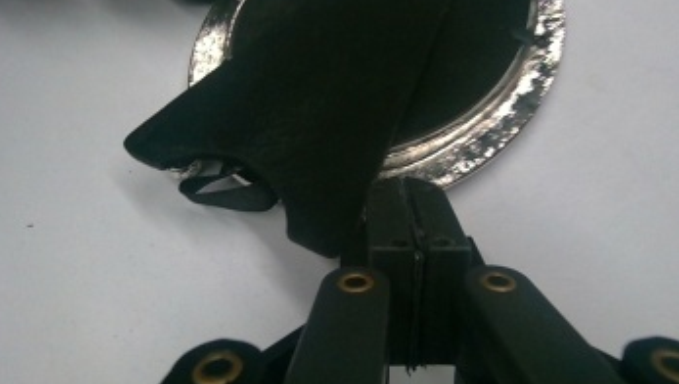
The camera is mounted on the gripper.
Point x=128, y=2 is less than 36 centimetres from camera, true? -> Yes
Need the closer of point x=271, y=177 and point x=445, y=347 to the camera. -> point x=445, y=347
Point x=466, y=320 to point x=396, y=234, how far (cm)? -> 1.9
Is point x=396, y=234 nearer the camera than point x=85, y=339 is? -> Yes
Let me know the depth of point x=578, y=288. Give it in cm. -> 11.3
